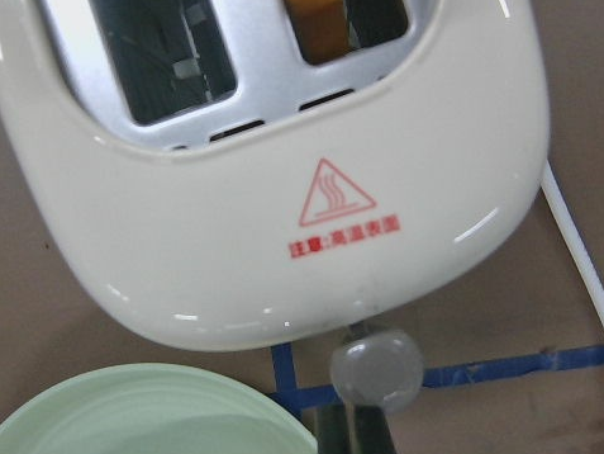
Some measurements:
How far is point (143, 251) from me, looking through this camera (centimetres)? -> Point (143, 251) sits about 13.6cm away.
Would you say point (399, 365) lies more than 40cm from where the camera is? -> no
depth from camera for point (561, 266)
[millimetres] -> I'd estimate 283mm.
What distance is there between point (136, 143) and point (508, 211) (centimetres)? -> Looks like 8.8cm.
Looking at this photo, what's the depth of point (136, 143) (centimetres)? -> 13.6cm, roughly.
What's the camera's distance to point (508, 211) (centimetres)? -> 13.8cm or so.
